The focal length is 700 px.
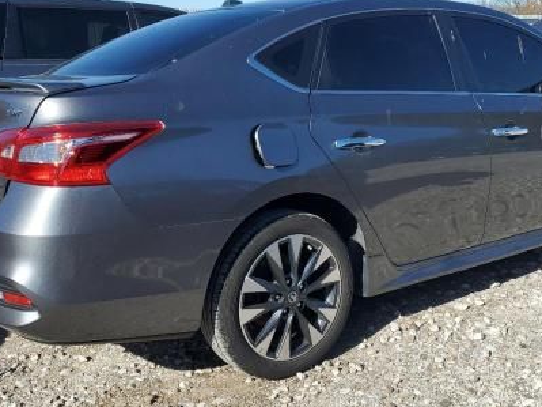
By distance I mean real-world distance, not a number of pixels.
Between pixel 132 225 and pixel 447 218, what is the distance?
5.55 ft

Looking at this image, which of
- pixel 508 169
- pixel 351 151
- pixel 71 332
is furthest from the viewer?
pixel 508 169

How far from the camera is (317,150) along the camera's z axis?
118 inches

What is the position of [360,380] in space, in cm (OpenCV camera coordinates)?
(39, 77, 308)

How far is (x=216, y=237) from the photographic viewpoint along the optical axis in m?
2.77

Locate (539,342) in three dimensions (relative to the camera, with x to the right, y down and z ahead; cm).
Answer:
(131, 67, 335)

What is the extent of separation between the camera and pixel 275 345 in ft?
10.0

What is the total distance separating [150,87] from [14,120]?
51 cm

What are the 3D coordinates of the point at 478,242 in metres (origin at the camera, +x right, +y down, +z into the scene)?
(1.13, 0.21, 3.73)

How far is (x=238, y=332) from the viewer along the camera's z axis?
9.58 feet

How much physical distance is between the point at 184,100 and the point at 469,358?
5.77ft

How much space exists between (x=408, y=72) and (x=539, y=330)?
146cm

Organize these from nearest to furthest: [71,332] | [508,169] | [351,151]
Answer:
[71,332] → [351,151] → [508,169]

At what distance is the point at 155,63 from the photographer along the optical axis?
294 cm

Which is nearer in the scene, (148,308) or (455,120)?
(148,308)

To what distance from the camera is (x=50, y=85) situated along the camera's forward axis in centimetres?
266

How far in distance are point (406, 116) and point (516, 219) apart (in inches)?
41.3

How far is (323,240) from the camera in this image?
10.2 feet

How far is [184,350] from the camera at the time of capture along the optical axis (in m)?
3.45

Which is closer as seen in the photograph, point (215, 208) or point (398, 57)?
point (215, 208)

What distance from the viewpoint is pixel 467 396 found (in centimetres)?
290

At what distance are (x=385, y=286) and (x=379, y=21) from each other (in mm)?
1327
